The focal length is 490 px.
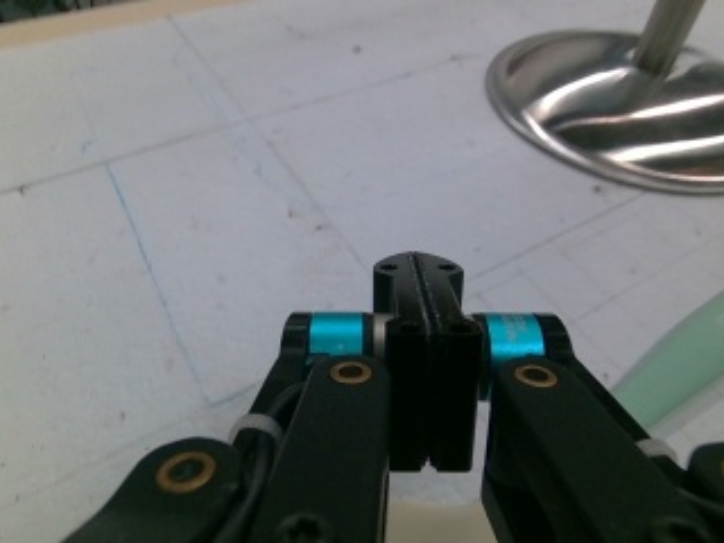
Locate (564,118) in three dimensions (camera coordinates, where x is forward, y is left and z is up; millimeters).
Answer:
(222, -92, 69)

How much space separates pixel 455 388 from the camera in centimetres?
7.8

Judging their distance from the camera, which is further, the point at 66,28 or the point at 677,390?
the point at 66,28

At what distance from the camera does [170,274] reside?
0.17m

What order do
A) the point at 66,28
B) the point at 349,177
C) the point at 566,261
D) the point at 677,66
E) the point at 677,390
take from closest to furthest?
the point at 677,390, the point at 566,261, the point at 349,177, the point at 677,66, the point at 66,28

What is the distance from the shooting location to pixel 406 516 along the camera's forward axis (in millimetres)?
118

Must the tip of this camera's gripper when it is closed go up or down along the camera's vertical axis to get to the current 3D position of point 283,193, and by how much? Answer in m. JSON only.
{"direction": "up", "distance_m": 0.038}

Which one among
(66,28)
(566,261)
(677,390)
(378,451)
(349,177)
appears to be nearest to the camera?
(378,451)

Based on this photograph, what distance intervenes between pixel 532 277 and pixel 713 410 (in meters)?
0.06

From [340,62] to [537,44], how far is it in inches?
4.35

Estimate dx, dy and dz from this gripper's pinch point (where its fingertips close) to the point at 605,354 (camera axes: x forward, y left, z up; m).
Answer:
(0.036, -0.064, -0.018)

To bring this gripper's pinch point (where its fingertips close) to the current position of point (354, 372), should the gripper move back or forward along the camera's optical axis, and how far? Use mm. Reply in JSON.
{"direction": "back", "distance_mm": 43}

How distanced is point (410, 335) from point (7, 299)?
5.72 inches

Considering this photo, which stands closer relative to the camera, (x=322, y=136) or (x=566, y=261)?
(x=566, y=261)

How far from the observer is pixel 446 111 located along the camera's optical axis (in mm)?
237

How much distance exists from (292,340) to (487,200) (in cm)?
13.5

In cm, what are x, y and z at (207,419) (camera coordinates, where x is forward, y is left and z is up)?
(13.3, 4.2, -4.0)

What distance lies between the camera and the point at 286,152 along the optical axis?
0.698ft

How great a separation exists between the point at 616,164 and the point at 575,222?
4.1cm

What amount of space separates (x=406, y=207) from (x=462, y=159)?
0.04 metres

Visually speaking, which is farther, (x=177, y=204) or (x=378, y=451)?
(x=177, y=204)

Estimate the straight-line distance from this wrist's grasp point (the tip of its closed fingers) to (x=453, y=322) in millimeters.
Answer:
33

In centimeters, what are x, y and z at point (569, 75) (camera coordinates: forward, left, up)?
(24.4, -10.4, 9.8)

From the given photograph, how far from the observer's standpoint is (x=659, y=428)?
5.29 inches

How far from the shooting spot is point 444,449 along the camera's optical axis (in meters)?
0.08

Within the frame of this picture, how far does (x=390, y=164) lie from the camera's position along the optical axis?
209mm

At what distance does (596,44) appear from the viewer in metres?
0.27
